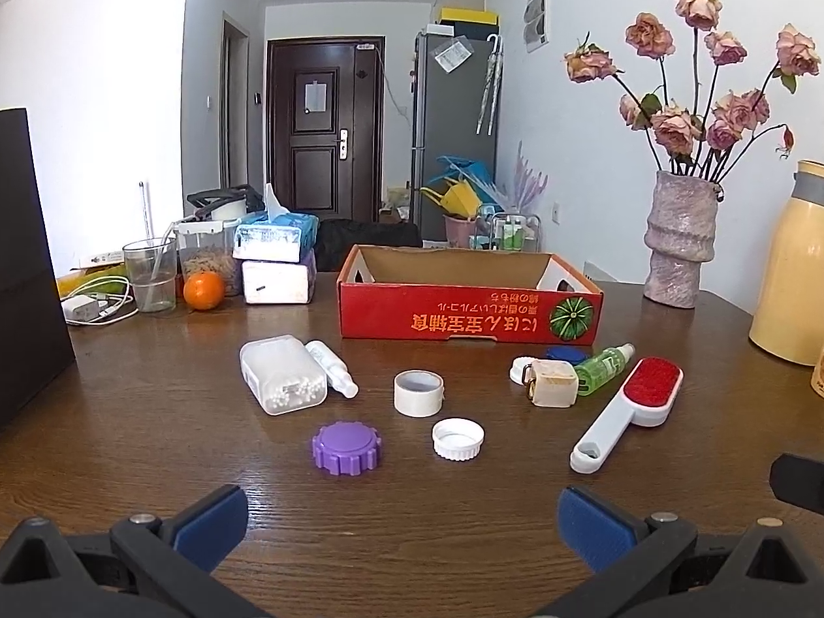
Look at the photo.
What distance separates the cardboard box from the camera? Measure in centimetres. 56 centimetres
What distance separates the purple cap @ [343, 447] from the camera? Measure in centimetres. 36 centimetres
Verify: width of the purple cap @ [343, 447] > 8.6 centimetres? No
